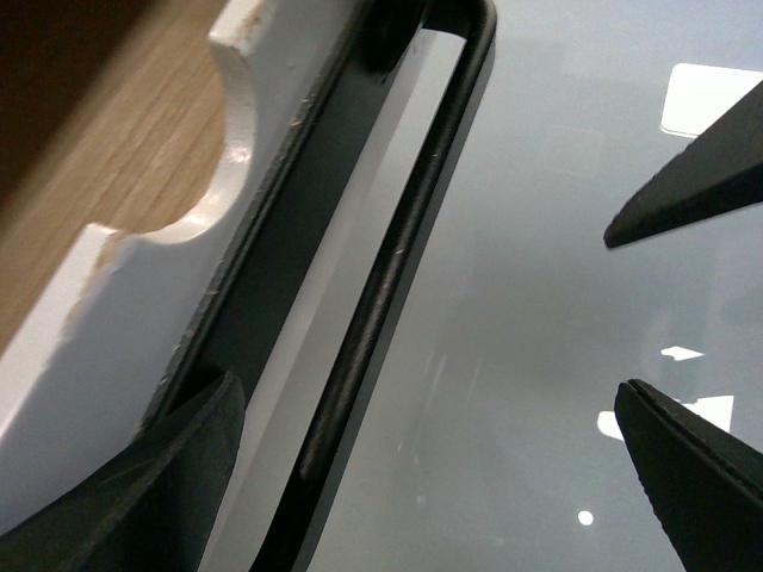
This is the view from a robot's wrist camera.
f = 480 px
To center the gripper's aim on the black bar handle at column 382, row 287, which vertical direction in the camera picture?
up

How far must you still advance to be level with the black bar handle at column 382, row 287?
0.8 cm

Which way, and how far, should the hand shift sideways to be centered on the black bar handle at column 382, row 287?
left by 0.9 cm

